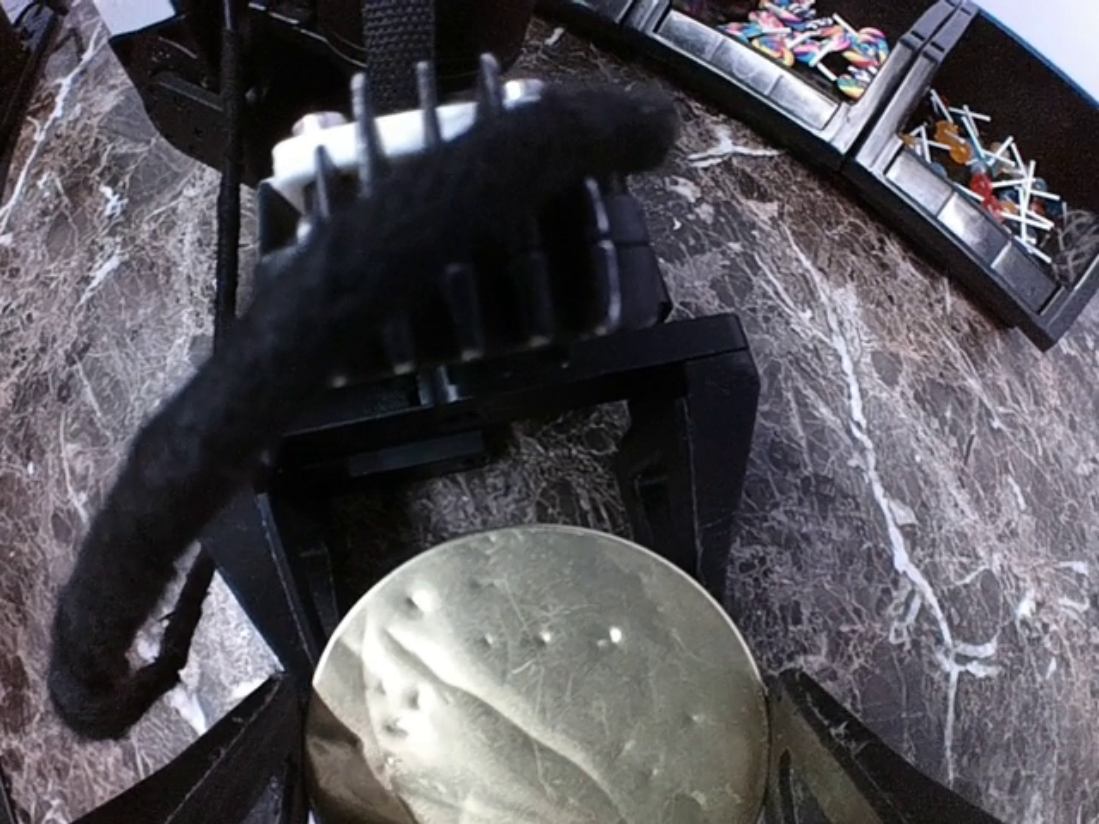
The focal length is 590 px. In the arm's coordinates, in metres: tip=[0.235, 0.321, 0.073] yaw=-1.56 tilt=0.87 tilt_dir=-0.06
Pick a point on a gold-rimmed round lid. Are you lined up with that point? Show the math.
Gold-rimmed round lid: at (536, 673)
Where the gripper would land, going straight down: (535, 711)
Error right in the picture ≈ 0.000 m
Error up in the picture ≈ 0.006 m
Picture right, in the arm's axes = (cos(yaw), sin(yaw)) = (cos(-1.56), sin(-1.56)) = (0.011, -1.000)
Picture up, in the arm's axes = (-sin(yaw), cos(yaw)) = (1.000, 0.011)
Move = error right × picture right + error up × picture up = 0.000 × (0.011, -1.000) + 0.006 × (1.000, 0.011) = (0.006, 0.000) m
New position = tip + move = (0.235, 0.321) + (0.006, 0.000) = (0.241, 0.321) m
Distance to move = √(0.006² + 0.000²) = 0.006 m
Lined up (within 0.02 m)? 0.006 < 0.02, so yes
